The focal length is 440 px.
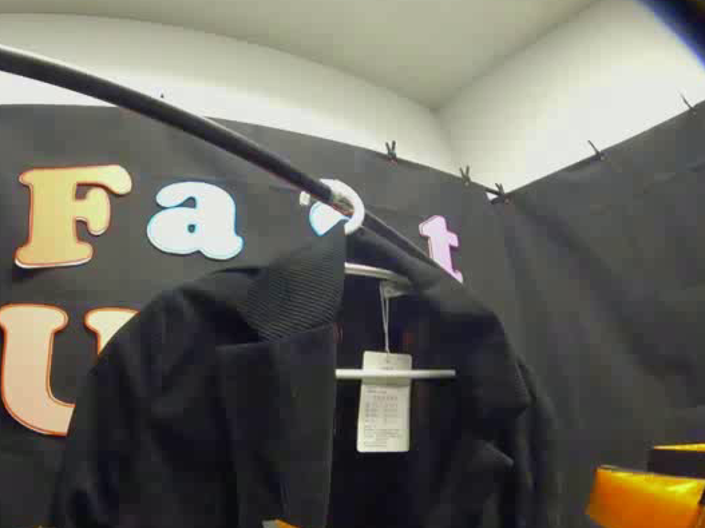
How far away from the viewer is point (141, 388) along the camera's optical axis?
268 mm

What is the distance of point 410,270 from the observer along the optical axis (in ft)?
1.15

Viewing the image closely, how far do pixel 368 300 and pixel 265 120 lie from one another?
4.271 feet

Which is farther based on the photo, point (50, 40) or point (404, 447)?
point (50, 40)

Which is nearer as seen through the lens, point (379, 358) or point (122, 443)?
point (122, 443)

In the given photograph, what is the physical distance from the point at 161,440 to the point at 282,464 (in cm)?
9.3

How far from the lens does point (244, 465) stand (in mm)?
260

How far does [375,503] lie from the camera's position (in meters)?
0.31

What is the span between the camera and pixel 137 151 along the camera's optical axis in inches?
39.09

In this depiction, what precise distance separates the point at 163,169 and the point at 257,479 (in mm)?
968

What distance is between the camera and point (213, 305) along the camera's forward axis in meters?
0.31

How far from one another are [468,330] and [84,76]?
0.31 meters

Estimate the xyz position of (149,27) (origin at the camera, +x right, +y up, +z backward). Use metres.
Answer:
(-0.669, 1.167, -1.408)

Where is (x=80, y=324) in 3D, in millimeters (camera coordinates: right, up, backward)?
(-565, -135, -757)

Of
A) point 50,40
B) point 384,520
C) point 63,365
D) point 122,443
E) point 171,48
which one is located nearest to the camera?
point 122,443

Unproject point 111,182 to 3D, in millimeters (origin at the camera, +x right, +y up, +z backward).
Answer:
(-562, 250, -916)

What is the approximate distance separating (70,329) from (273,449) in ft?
2.37

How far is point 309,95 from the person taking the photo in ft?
5.55

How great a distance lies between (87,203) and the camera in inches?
34.09

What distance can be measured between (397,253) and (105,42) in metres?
1.57

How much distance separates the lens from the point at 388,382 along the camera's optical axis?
0.33 metres

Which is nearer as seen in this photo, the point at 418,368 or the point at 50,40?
the point at 418,368

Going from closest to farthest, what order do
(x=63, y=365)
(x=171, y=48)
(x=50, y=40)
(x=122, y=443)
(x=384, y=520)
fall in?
(x=122, y=443)
(x=384, y=520)
(x=63, y=365)
(x=50, y=40)
(x=171, y=48)
